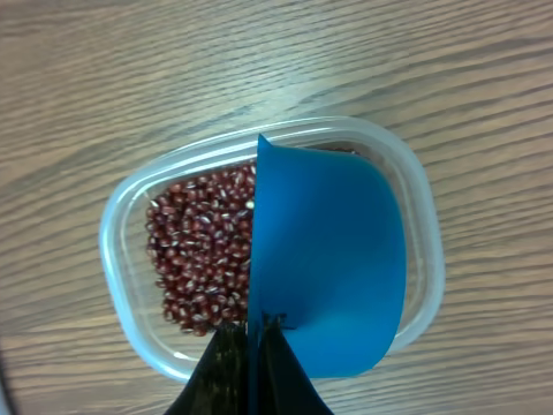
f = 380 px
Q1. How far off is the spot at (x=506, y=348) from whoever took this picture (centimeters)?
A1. 25.4 cm.

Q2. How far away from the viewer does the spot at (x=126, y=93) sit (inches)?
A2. 9.4 in.

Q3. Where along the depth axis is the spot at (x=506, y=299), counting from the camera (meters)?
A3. 0.248 m.

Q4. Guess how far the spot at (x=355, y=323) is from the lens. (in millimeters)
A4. 105 mm.

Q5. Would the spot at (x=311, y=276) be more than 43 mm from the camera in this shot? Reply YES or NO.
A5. YES.

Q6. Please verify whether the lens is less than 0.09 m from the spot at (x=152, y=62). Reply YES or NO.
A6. NO.

